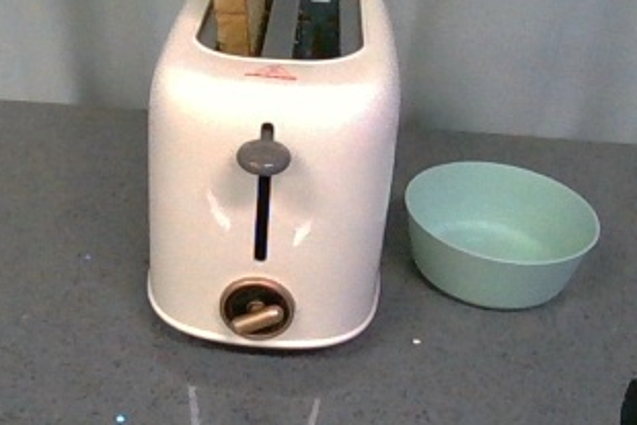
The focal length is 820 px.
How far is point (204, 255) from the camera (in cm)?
42.1
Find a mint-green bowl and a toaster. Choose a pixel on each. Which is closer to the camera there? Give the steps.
Mint-green bowl: at (502, 233), depth ≈ 57.4 cm
Toaster: at (270, 144), depth ≈ 36.5 cm
Compare the depths: 36.5 < 57.4
Answer: toaster
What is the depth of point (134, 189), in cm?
62.5
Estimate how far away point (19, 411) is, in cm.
42.2
